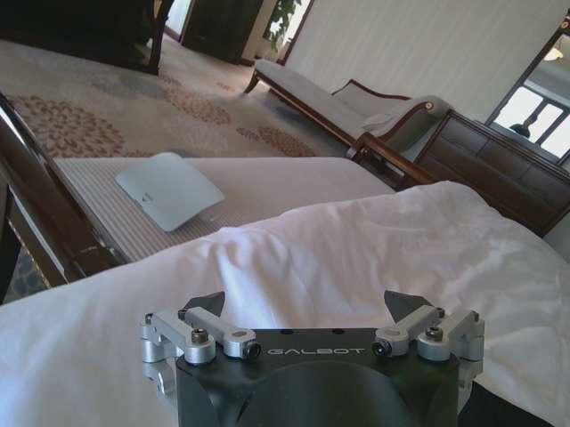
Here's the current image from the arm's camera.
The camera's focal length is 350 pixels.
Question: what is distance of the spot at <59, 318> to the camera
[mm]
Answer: 246 mm

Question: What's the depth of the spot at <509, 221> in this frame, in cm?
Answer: 139.8 cm

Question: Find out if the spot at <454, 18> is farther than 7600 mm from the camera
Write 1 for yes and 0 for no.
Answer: 0

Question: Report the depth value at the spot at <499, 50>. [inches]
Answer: 118.7 in

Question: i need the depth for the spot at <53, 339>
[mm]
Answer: 233 mm

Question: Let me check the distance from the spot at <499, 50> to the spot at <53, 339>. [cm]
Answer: 375.0 cm

